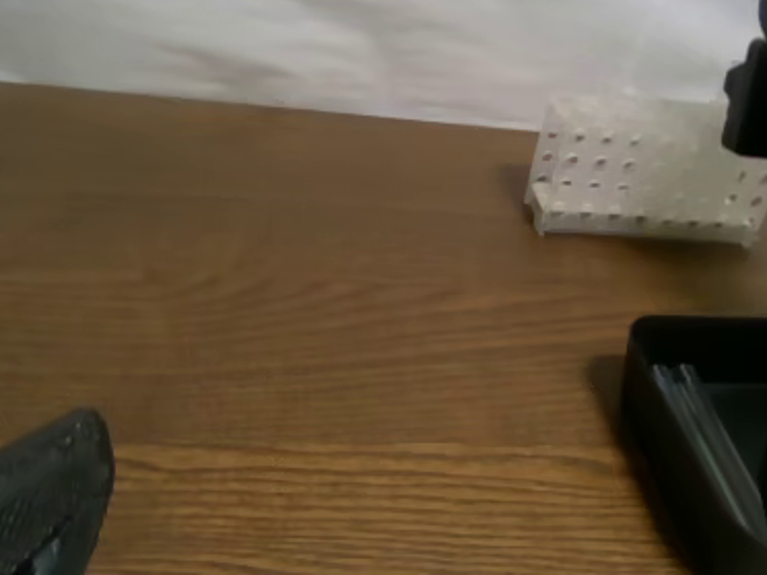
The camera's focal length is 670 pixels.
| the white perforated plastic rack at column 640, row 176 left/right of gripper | right |
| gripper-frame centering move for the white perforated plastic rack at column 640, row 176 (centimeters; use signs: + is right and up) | [12.8, -12.5] |
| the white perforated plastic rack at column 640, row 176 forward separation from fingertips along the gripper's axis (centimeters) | 38.5 |
